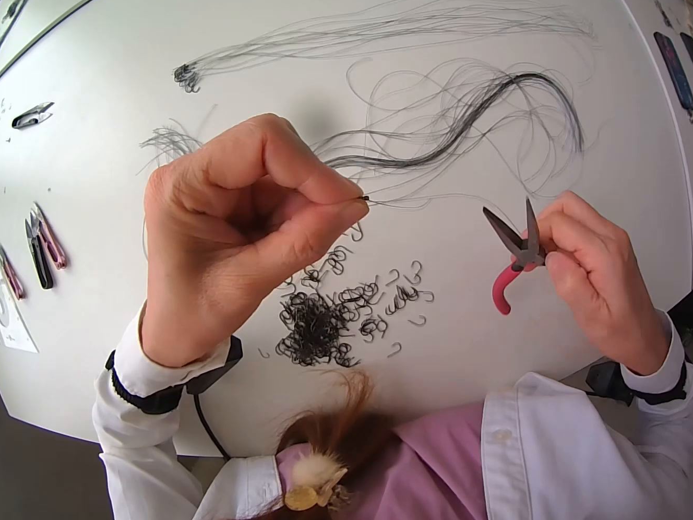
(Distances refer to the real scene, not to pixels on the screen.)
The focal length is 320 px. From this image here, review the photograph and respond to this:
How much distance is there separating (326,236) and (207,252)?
1.65 inches

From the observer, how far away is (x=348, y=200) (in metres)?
0.109

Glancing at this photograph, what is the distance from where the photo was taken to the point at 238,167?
9.1cm

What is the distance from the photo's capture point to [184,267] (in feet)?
0.329

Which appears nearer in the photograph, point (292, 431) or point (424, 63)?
point (424, 63)

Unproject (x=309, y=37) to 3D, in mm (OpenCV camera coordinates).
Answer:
(-32, -199, 238)

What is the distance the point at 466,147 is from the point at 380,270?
0.423 ft

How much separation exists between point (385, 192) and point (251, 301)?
171 mm

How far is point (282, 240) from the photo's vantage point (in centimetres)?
10.8

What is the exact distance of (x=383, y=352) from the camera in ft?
0.872

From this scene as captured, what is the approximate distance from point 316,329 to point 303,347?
2.0cm

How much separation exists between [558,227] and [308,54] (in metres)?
0.242

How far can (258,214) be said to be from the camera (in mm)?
126

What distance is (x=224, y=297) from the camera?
107mm

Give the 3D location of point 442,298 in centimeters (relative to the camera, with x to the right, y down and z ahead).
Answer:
(8.1, 3.3, 26.2)

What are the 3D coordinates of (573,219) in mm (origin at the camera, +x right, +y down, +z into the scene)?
(139, -22, 160)

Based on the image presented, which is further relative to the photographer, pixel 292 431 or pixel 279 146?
pixel 292 431

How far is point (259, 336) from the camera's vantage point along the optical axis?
0.263 m

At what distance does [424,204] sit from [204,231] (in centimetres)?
19.4

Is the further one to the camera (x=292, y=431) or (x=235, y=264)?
(x=292, y=431)

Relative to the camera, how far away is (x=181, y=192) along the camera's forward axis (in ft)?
0.293
